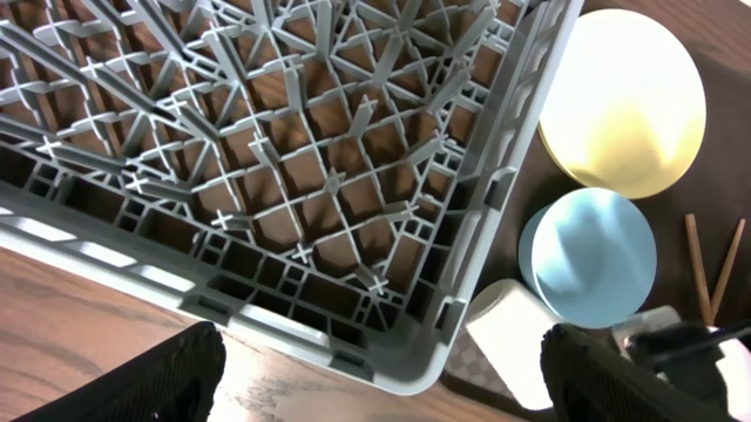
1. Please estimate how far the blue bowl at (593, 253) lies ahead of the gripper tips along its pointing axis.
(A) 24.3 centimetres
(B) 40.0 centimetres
(A) 24.3 centimetres
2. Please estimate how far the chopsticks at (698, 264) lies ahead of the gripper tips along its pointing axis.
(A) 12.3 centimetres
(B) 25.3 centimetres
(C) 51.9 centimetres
(B) 25.3 centimetres
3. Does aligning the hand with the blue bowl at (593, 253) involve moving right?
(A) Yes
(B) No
(A) Yes
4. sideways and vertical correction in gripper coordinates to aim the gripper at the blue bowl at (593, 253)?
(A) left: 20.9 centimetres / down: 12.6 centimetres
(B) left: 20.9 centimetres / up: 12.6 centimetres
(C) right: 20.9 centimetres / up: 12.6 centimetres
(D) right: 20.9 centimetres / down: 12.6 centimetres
(D) right: 20.9 centimetres / down: 12.6 centimetres
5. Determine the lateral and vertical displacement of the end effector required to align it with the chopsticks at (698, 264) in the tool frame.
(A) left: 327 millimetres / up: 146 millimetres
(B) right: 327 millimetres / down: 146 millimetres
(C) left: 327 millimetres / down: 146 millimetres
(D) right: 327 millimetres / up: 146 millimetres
(B) right: 327 millimetres / down: 146 millimetres
